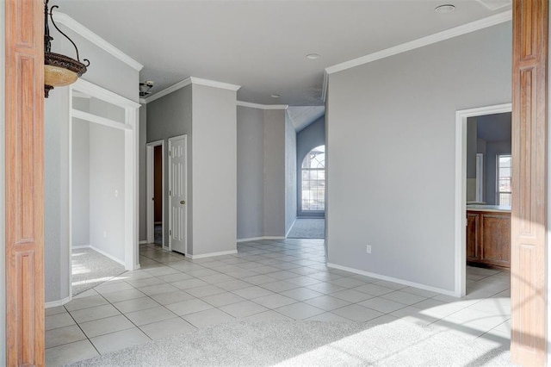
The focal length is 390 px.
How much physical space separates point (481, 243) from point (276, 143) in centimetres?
460

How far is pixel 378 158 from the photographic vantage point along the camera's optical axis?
196 inches

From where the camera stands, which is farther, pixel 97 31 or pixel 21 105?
pixel 97 31

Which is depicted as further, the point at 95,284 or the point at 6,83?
the point at 95,284

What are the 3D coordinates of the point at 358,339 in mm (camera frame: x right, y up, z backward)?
(651, -1224, -3035)

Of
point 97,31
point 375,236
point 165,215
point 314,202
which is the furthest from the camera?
point 314,202

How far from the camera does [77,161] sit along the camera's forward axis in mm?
7152

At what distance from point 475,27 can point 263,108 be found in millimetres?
5151

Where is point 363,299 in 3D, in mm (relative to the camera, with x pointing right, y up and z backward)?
(936, -1228, -4109)

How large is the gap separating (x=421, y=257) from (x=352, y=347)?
2.01 metres

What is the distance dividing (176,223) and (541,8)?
5859 mm

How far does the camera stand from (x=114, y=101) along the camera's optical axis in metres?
4.93

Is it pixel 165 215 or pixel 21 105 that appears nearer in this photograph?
pixel 21 105

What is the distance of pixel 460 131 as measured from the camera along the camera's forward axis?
417cm

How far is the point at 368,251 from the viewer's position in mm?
5109

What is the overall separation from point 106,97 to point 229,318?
3.05m

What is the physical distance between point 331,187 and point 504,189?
25.2ft

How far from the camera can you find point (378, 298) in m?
4.14

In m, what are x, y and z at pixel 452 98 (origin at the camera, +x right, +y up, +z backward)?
(1.93, 0.93, -4.23)

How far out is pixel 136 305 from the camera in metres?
3.95

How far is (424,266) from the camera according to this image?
4496 millimetres

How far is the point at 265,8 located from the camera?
3.69m

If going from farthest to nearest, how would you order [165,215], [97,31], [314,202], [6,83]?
[314,202]
[165,215]
[97,31]
[6,83]
